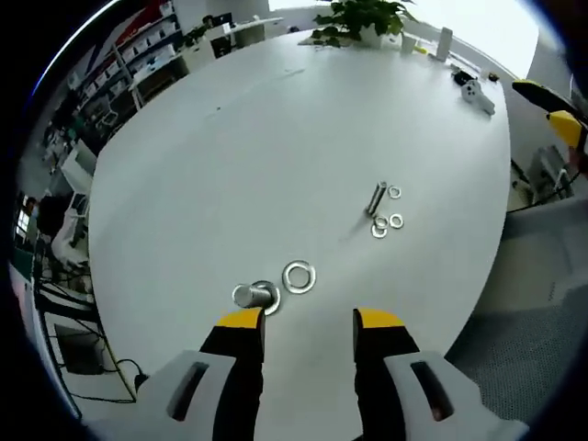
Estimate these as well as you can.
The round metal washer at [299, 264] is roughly 3.6 cm across.
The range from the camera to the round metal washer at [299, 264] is 21.0 cm.
